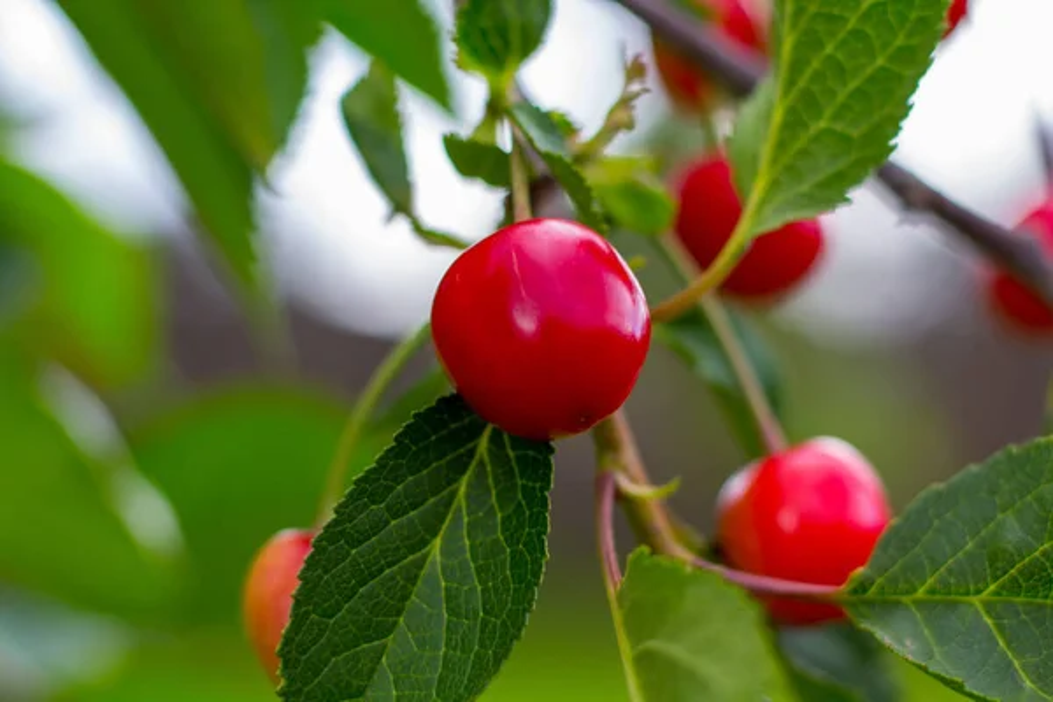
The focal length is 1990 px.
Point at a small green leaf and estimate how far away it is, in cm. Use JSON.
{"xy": [379, 134], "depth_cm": 19.1}
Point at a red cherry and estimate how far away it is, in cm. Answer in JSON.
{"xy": [541, 329], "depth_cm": 16.8}
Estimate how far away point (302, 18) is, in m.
0.240
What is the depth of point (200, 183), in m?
0.255
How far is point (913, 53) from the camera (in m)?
0.185
